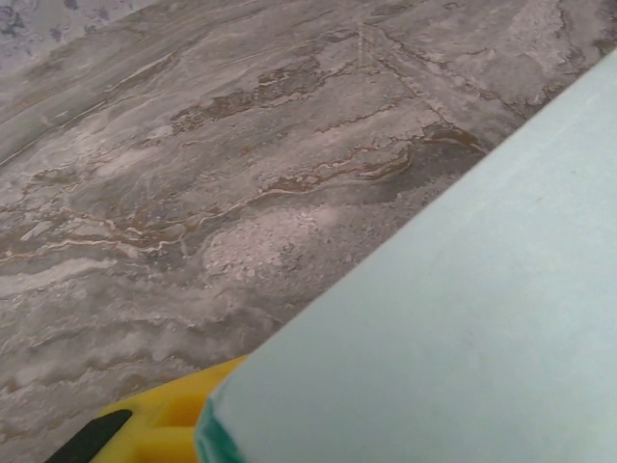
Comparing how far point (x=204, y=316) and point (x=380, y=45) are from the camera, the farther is point (x=380, y=45).
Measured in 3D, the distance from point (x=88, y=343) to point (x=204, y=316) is 2 in.
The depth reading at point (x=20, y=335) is 7 in.
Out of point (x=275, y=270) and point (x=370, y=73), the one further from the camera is point (x=370, y=73).
